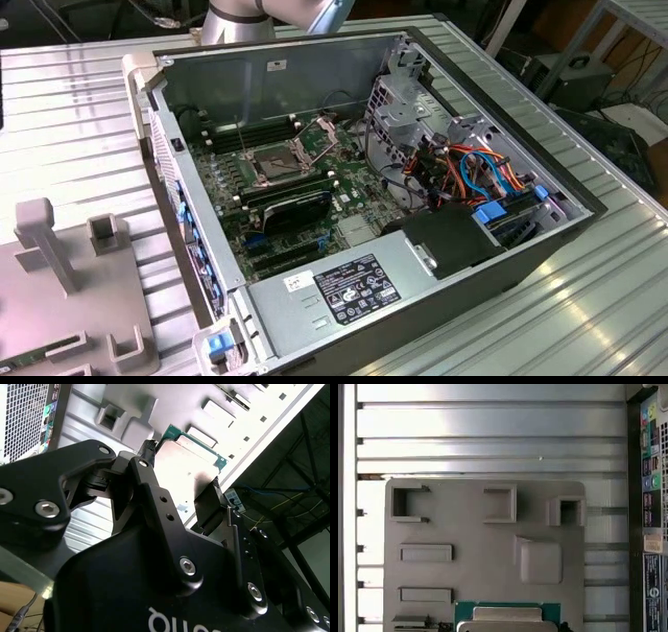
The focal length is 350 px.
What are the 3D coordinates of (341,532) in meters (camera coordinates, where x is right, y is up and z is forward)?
(-0.180, -0.027, 0.383)

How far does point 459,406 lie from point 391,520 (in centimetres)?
15.0

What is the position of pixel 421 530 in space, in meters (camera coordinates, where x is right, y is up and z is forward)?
(-0.089, -0.024, 0.379)

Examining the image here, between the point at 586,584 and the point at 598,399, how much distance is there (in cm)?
20.6

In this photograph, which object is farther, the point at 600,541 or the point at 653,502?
the point at 600,541

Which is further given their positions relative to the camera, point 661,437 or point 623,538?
point 623,538

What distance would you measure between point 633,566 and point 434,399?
0.28 m

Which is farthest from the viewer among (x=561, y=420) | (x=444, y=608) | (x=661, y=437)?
(x=561, y=420)

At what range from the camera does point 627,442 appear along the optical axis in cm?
38.5

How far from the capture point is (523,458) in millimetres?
395

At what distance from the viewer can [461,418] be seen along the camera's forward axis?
393 mm

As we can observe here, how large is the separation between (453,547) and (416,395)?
0.575 ft

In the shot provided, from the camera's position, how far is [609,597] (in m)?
0.39

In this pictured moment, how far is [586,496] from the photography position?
39.6 cm

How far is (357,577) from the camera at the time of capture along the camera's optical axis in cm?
38.1

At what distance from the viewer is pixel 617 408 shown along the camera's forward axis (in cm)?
40.2

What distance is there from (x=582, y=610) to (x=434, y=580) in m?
0.17

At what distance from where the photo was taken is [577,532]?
0.39m

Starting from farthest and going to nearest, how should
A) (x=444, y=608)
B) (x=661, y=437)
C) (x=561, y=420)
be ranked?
(x=561, y=420) → (x=444, y=608) → (x=661, y=437)

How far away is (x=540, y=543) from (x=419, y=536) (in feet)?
0.58

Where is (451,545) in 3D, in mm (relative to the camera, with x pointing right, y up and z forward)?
(-56, -40, 378)

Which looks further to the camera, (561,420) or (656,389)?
(561,420)

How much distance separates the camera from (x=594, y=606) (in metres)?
0.39
